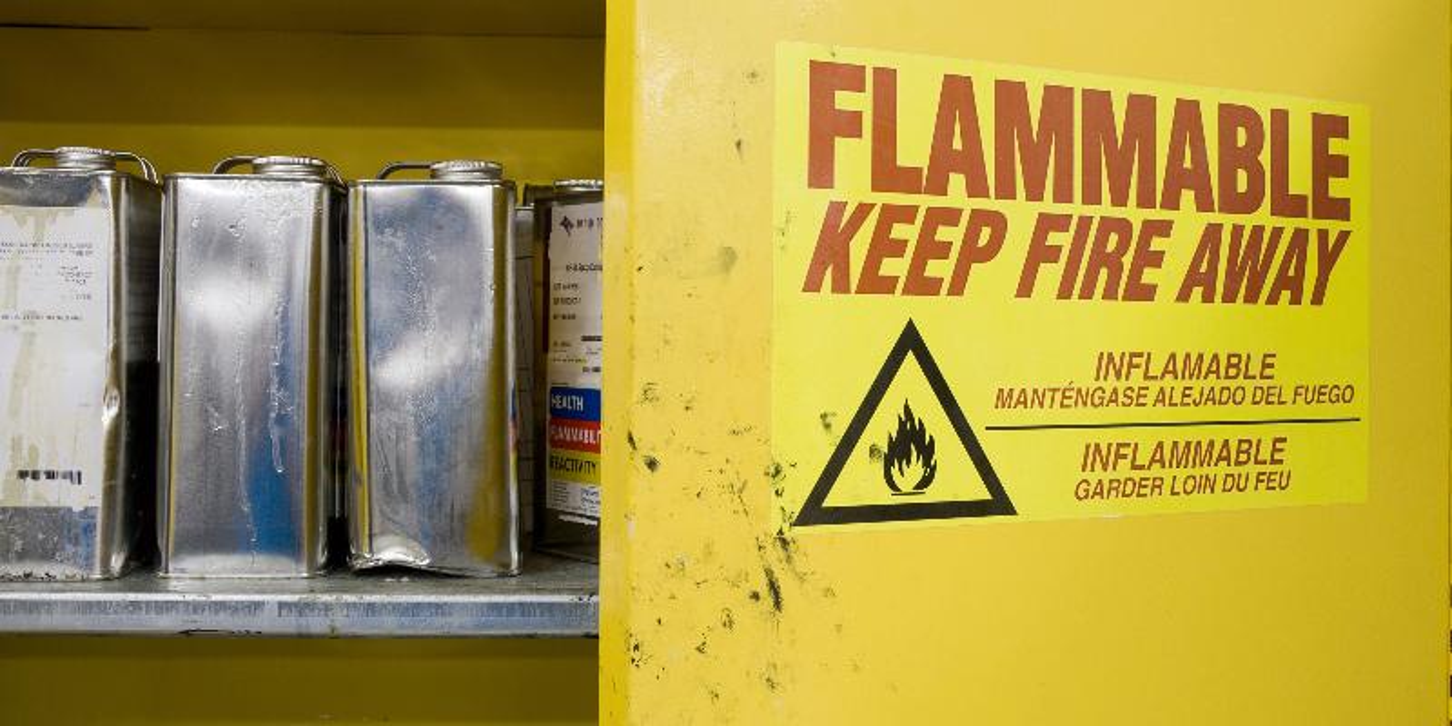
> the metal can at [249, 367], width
approx. 10.6 centimetres
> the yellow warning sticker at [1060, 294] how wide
approx. 31.9 centimetres
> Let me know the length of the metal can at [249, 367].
approx. 24.8 centimetres
